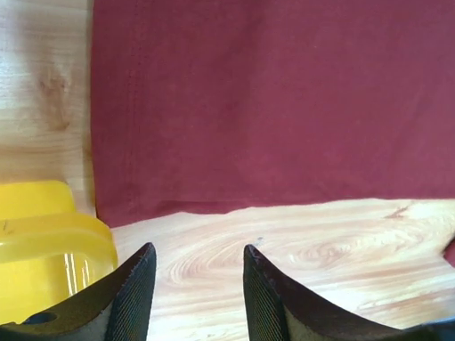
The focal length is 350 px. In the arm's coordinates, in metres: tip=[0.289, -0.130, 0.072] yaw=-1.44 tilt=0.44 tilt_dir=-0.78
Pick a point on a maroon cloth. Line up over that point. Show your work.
Maroon cloth: pixel (237, 99)
Spot straight below the gripper: (161, 184)
Gap right in the picture ≈ 0.044 m
Gap up in the picture ≈ 0.045 m
Picture right, in the arm's axes = (cos(yaw), sin(yaw)) = (cos(-1.44), sin(-1.44)) = (0.130, -0.991)
Picture up, in the arm's axes = (-sin(yaw), cos(yaw)) = (0.991, 0.130)
Move = gap right · picture right + gap up · picture up = 0.044 · (0.130, -0.991) + 0.045 · (0.991, 0.130) = (0.050, -0.038) m
New position = tip + move = (0.289, -0.130) + (0.050, -0.038) = (0.339, -0.168) m
Length of the move = √(0.050² + (-0.038)²) = 0.063 m
Lined up before the move (within 0.02 m)? 0.063 ≥ 0.02, so no
